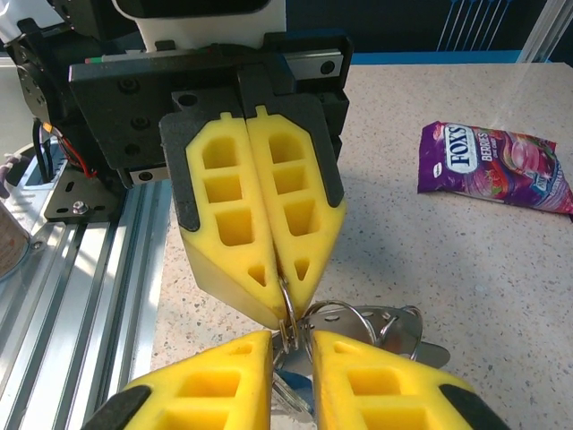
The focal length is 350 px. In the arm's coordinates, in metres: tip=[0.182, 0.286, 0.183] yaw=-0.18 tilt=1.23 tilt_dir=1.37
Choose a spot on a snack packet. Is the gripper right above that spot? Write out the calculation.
Snack packet: at (508, 167)
Going straight down, the gripper lands: below the image
Offset right in the image ~ 0.251 m
Offset up in the image ~ 0.270 m
Image right, in the arm's axes = (cos(yaw), sin(yaw)) = (cos(-0.18), sin(-0.18)) = (0.984, -0.179)
Image up, in the arm's axes = (-sin(yaw), cos(yaw)) = (0.179, 0.984)
Move = offset right * image right + offset up * image up = 0.251 * (0.984, -0.179) + 0.270 * (0.179, 0.984) = (0.295, 0.221) m
New position = tip + move = (0.182, 0.286) + (0.295, 0.221) = (0.477, 0.507) m
Distance to move = sqrt(0.295**2 + 0.221**2) = 0.369 m
Lined up (within 0.02 m)? 0.369 >= 0.02, so no
